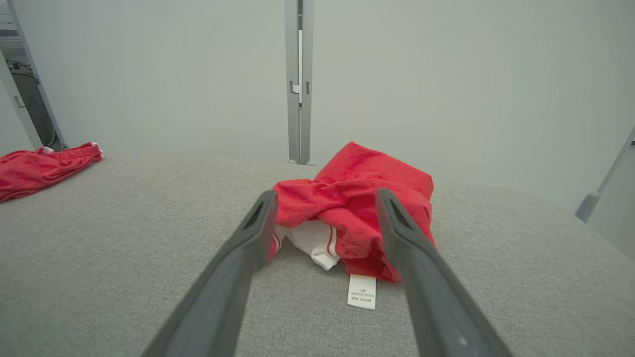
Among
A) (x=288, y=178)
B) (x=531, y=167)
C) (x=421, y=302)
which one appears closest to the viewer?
(x=421, y=302)

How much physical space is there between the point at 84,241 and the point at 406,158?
2.568ft

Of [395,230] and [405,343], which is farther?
[405,343]

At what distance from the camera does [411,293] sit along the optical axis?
7.1 centimetres

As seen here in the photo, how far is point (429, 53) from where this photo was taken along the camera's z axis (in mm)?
666

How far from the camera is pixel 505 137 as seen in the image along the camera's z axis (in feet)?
2.376

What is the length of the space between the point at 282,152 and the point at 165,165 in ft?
1.409

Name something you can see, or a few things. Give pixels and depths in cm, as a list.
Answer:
- label (361, 291): 23.9 cm
- garment (347, 198): 25.1 cm

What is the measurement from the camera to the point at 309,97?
0.774 m

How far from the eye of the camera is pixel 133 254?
275mm

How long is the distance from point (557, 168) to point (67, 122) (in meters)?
1.813

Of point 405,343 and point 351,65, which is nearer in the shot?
point 405,343

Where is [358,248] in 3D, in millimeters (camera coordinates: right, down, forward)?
(38, 65, 228)

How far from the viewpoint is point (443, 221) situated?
35.1cm

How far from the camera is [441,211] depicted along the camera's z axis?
376 millimetres

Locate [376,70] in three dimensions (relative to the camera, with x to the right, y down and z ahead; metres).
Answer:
(0.173, -0.313, 0.706)

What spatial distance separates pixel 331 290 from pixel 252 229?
0.609 ft

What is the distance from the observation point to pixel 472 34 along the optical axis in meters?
0.629
